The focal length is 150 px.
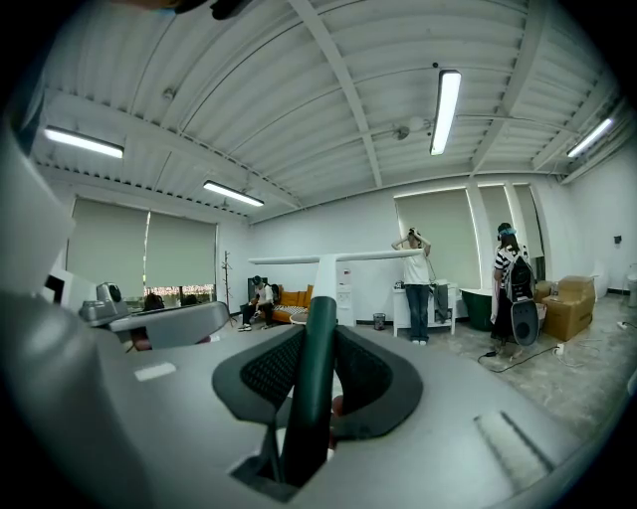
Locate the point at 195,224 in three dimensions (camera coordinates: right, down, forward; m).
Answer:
(-2.881, -0.629, 2.807)

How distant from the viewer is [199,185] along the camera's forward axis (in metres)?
2.110

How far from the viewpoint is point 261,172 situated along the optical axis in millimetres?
2131

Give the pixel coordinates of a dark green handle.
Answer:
(311,369)

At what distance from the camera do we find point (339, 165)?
2.140 metres

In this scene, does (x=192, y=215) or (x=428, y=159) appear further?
(x=192, y=215)

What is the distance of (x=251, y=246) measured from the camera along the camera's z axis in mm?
4039

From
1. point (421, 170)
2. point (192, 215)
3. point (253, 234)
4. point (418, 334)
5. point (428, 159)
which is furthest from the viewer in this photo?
point (253, 234)

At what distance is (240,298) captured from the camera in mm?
3532

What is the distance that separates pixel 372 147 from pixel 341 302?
7.911 ft

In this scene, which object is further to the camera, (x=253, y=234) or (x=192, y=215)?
(x=253, y=234)

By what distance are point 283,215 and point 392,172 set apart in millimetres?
2609

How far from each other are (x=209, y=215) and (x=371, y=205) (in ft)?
11.934

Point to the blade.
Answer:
(343, 257)

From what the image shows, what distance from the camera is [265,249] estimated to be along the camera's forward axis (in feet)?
12.363

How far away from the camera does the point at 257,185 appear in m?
2.207

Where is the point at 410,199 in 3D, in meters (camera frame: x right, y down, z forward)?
(1.636, -0.963, 2.434)

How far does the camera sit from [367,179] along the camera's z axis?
2536mm

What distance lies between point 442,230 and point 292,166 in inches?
106.97
